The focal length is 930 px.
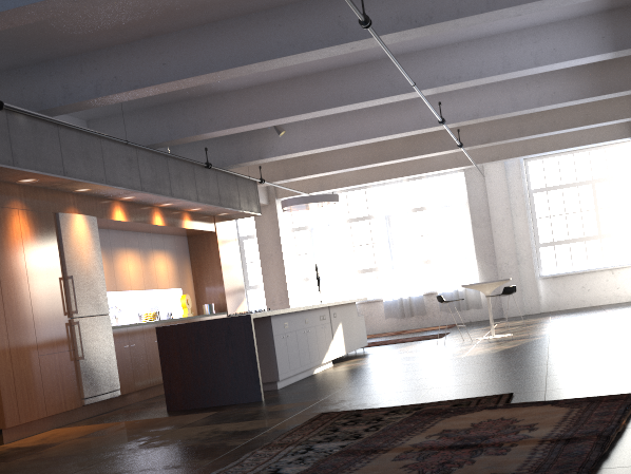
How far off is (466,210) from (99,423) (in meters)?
14.9

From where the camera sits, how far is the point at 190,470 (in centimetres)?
603

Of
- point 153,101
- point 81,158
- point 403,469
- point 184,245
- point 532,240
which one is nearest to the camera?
point 403,469

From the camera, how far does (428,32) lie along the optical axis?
9462 mm

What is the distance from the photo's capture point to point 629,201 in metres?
22.6

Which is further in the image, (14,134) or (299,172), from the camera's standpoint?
(299,172)

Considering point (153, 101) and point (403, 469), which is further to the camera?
point (153, 101)

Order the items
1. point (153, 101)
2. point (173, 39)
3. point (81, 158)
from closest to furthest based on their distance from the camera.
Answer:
1. point (173, 39)
2. point (81, 158)
3. point (153, 101)

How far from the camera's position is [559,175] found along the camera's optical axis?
2302 centimetres

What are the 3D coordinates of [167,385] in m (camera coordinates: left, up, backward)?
(1.67, -1.67, -10.35)

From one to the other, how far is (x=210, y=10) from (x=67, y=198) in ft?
10.5

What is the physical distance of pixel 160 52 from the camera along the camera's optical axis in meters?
9.88

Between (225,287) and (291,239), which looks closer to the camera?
(225,287)

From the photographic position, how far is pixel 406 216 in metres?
23.6

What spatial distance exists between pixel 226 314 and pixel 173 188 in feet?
11.2

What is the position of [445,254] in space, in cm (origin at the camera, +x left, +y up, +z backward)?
(-320, -46, -2324)

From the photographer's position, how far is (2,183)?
986 cm

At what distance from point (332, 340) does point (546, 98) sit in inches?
193

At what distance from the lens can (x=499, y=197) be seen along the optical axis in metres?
22.9

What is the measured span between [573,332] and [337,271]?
33.0 ft

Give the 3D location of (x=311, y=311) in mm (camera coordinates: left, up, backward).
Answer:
(54, -1060, -13168)

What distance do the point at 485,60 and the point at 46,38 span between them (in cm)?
541

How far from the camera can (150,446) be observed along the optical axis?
754 cm
